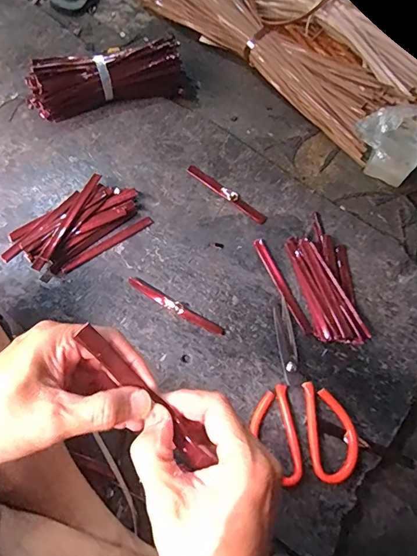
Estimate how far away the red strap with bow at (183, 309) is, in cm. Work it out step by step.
Endpoints: (128, 279), (223, 335)
Actual size: about 15.2 cm
Size in pixels = sqrt((223 - 128)^2 + (335 - 279)^2) = 110 px
Focal length: about 420 px
Distance = focal length * actual size / size in pixels = 420 * 15.2 / 110 = 58.0 cm
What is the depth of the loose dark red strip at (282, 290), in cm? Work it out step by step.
Endpoints: (256, 239), (308, 335)
Actual size: about 15.2 cm
Size in pixels = sqrt((308 - 256)^2 + (335 - 239)^2) = 109 px
Distance = focal length * actual size / size in pixels = 420 * 15.2 / 109 = 58.6 cm
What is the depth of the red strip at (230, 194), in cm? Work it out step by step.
Endpoints: (189, 166), (266, 222)
Actual size: about 14.4 cm
Size in pixels = sqrt((266 - 189)^2 + (222 - 166)^2) = 95 px
Distance = focal length * actual size / size in pixels = 420 * 14.4 / 95 = 63.7 cm
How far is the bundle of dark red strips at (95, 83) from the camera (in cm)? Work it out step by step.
Endpoints: (29, 98), (184, 72)
Actual size: about 25.7 cm
Size in pixels = sqrt((184 - 29)^2 + (98 - 72)^2) = 157 px
Distance = focal length * actual size / size in pixels = 420 * 25.7 / 157 = 68.8 cm
